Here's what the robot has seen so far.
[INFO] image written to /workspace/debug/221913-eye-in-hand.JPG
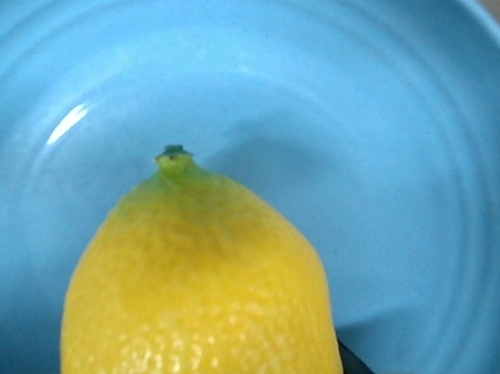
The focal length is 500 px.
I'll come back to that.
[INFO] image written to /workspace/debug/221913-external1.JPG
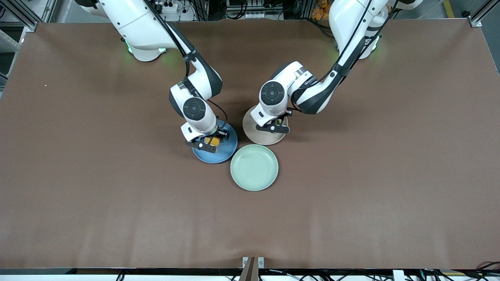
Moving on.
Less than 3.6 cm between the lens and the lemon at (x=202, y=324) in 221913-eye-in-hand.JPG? No.
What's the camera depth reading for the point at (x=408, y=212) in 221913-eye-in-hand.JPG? 14.2 cm.
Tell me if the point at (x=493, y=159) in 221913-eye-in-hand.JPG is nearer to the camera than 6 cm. No.
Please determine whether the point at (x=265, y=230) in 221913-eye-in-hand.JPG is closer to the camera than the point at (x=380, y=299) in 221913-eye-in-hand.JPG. Yes.
